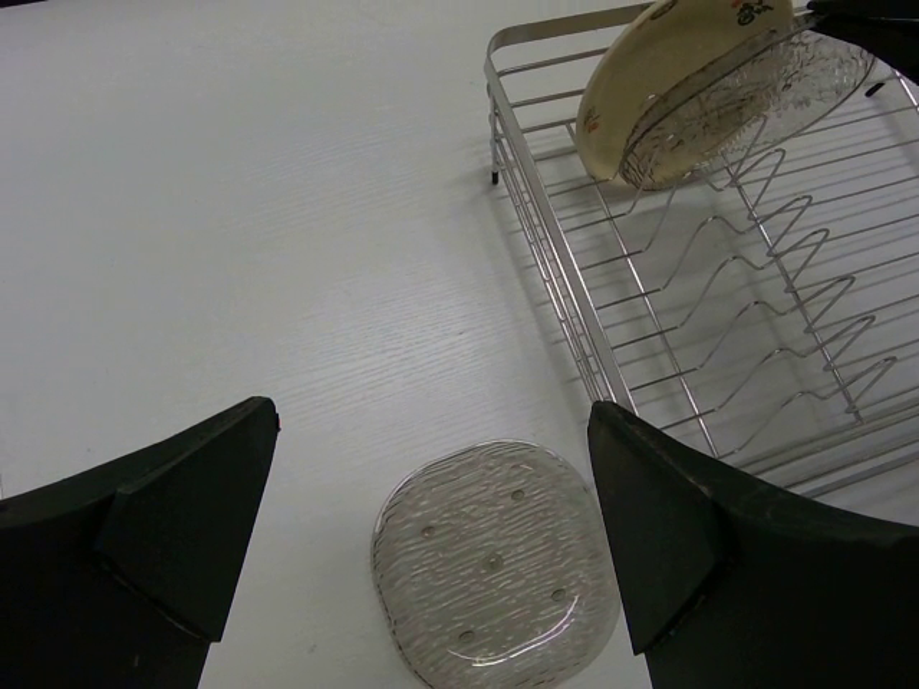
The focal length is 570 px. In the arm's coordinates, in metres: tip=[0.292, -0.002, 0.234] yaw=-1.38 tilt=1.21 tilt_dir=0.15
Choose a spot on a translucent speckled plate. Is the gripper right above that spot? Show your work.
Translucent speckled plate: pixel (496, 580)
Spot straight below the gripper: (406, 488)
Gap right in the picture ≈ 0.056 m
Gap up in the picture ≈ -0.056 m
Picture right, in the arm's axes = (cos(yaw), sin(yaw)) = (cos(-1.38), sin(-1.38)) = (0.190, -0.982)
Picture up, in the arm's axes = (-sin(yaw), cos(yaw)) = (0.982, 0.190)
Move = gap right × picture right + gap up × picture up = 0.056 × (0.190, -0.982) + (-0.056) × (0.982, 0.190) = (-0.044, -0.066) m
Target = tip + move = (0.292, -0.002) + (-0.044, -0.066) = (0.248, -0.068) m
Distance to move = √((-0.044)² + (-0.066)²) = 0.079 m
Lined up (within 0.02 m)? 0.079 ≥ 0.02, so no
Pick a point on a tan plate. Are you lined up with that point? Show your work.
Tan plate: pixel (678, 36)
Spot straight below the gripper: (406, 488)
Gap right in the picture ≈ 0.159 m
Gap up in the picture ≈ 0.266 m
Picture right, in the arm's axes = (cos(yaw), sin(yaw)) = (cos(-1.38), sin(-1.38)) = (0.190, -0.982)
Picture up, in the arm's axes = (-sin(yaw), cos(yaw)) = (0.982, 0.190)
Move = gap right × picture right + gap up × picture up = 0.159 × (0.190, -0.982) + 0.266 × (0.982, 0.190) = (0.291, -0.106) m
Target = tip + move = (0.292, -0.002) + (0.291, -0.106) = (0.583, -0.108) m
Distance to move = √(0.291² + (-0.106)²) = 0.310 m
Lined up (within 0.02 m)? 0.310 ≥ 0.02, so no
